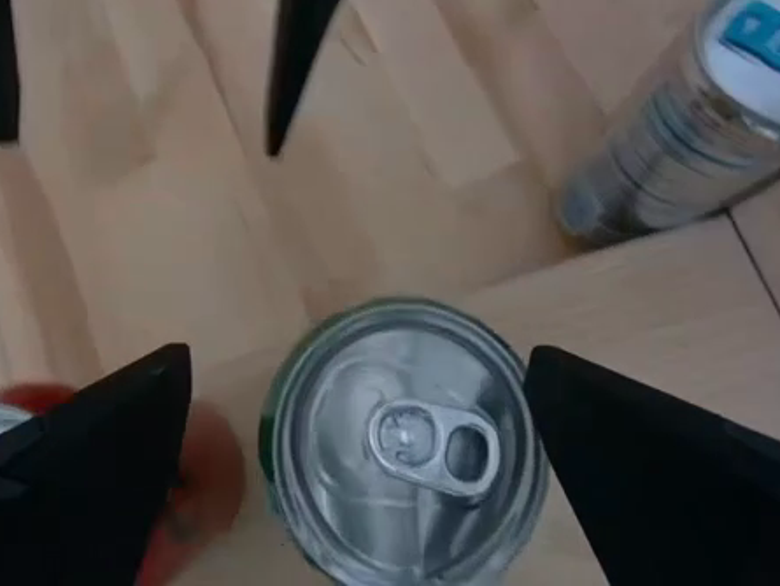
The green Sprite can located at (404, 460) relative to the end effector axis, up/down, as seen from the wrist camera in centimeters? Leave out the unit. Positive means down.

1.7

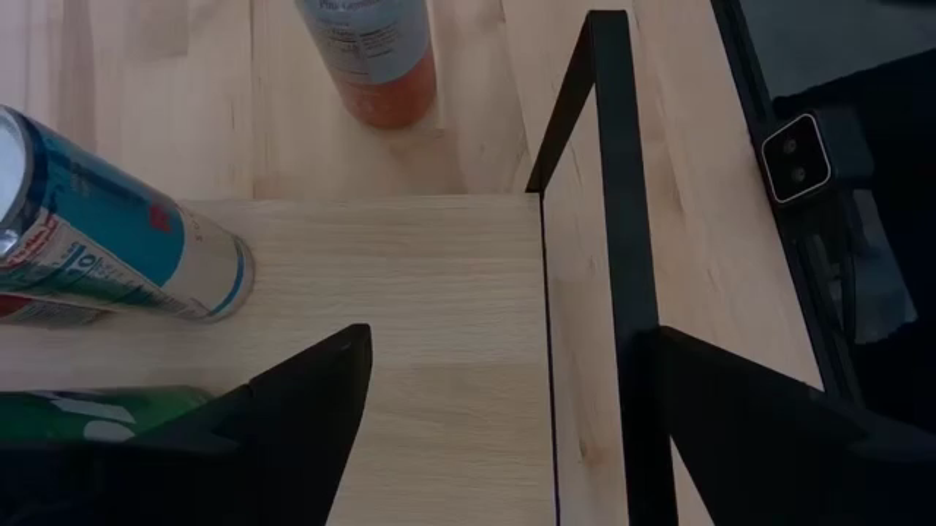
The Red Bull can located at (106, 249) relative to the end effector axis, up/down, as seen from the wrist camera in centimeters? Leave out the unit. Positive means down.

-0.7

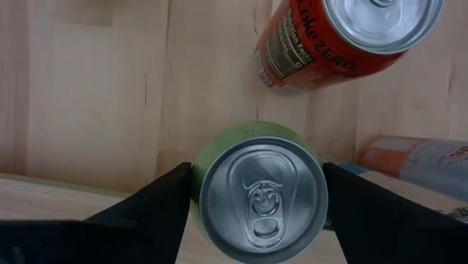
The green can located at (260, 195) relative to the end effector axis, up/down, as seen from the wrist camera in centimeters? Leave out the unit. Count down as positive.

0.2

